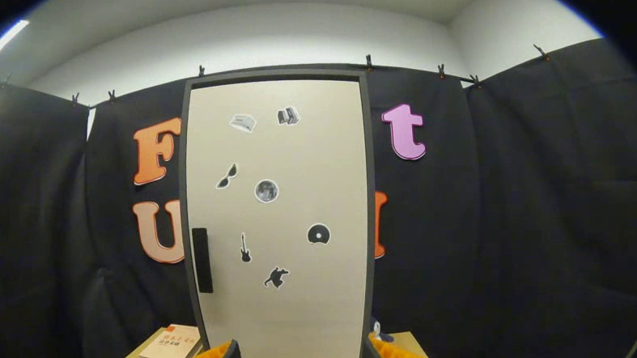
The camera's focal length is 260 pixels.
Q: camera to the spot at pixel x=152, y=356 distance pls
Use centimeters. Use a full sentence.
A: The spot at pixel x=152, y=356 is at a depth of 47.3 cm.
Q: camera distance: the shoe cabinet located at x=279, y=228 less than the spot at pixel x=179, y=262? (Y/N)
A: Y.
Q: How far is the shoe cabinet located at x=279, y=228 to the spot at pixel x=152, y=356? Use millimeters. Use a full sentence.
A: As the crow flies, the shoe cabinet located at x=279, y=228 to the spot at pixel x=152, y=356 is 606 mm.
